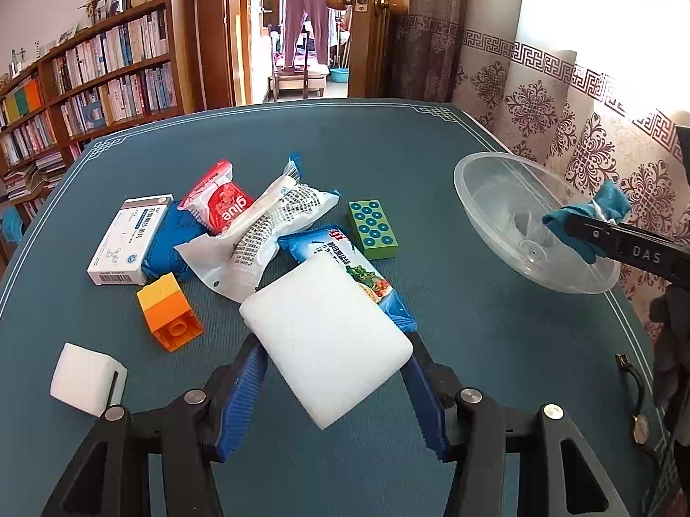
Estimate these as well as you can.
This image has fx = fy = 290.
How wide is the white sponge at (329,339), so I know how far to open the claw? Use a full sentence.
The breadth of the white sponge at (329,339) is about 4.2 centimeters.
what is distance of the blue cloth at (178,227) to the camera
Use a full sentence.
The distance between the lens and the blue cloth at (178,227) is 22.6 centimeters.
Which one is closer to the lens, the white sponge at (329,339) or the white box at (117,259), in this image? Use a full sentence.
Depth-wise, of the white sponge at (329,339) and the white box at (117,259), the nearer is the white sponge.
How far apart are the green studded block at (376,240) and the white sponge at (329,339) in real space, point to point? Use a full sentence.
The distance from the green studded block at (376,240) to the white sponge at (329,339) is 14.8 centimeters.
